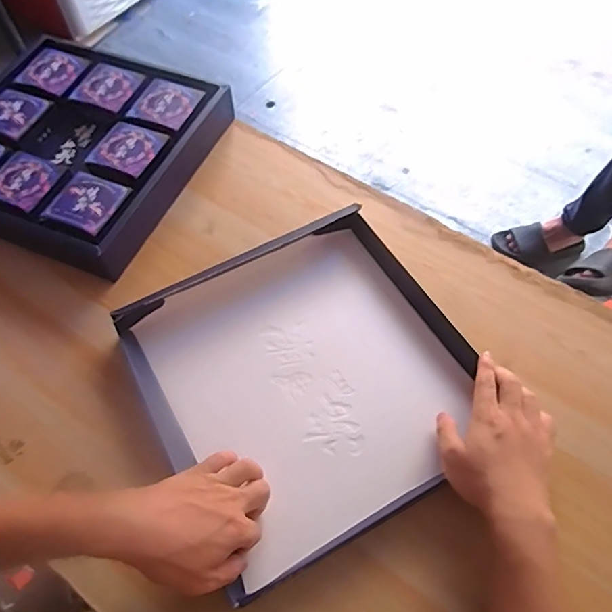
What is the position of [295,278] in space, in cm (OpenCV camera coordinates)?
(-1.4, -3.3, 66.4)

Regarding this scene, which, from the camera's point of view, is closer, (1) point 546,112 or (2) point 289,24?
(1) point 546,112

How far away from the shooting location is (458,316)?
632mm

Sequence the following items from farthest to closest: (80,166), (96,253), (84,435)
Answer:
1. (80,166)
2. (96,253)
3. (84,435)

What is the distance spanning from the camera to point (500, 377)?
0.528 metres

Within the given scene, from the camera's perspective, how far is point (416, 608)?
44.7 centimetres

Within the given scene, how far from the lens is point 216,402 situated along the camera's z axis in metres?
0.564

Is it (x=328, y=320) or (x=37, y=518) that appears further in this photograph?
(x=328, y=320)

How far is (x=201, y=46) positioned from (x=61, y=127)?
1910 millimetres

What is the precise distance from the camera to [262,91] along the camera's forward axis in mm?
2211

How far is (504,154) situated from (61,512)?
215.2 cm

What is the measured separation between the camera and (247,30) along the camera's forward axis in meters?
2.539

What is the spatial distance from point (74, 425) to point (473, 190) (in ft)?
5.698

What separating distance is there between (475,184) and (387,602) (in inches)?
70.20

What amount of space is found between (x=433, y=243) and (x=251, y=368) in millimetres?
298

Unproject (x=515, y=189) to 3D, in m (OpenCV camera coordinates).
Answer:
(0.785, -0.428, 1.960)

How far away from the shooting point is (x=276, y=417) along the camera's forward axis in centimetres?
55.6

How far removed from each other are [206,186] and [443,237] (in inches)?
13.39

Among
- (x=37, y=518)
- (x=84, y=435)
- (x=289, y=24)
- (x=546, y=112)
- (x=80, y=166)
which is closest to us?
(x=37, y=518)

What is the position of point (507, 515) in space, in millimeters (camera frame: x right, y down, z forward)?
(177, 184, 427)

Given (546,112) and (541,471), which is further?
(546,112)

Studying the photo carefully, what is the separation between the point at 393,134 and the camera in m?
2.150

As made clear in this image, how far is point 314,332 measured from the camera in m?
0.620
